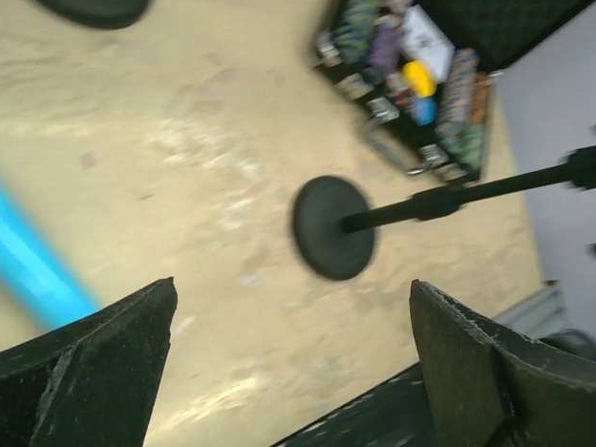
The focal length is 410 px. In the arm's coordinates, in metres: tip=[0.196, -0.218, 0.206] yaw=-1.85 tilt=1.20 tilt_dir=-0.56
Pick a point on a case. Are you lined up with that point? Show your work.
Case: at (385, 24)
Where the gripper would land, going straight down: (143, 311)
Offset right in the picture ≈ 0.227 m
Offset up in the picture ≈ 0.339 m
Picture right, in the arm's axes = (cos(yaw), sin(yaw)) = (cos(-1.85), sin(-1.85)) = (-0.276, -0.961)
Picture up, in the arm's axes = (-sin(yaw), cos(yaw)) = (0.961, -0.276)
Move = offset right × picture right + offset up × picture up = 0.227 × (-0.276, -0.961) + 0.339 × (0.961, -0.276) = (0.263, -0.312) m
Goal = tip + move = (0.196, -0.218) + (0.263, -0.312) = (0.459, -0.530) m
Length of the move = √(0.263² + (-0.312)²) = 0.408 m
Lined up (within 0.02 m)? 0.408 ≥ 0.02, so no
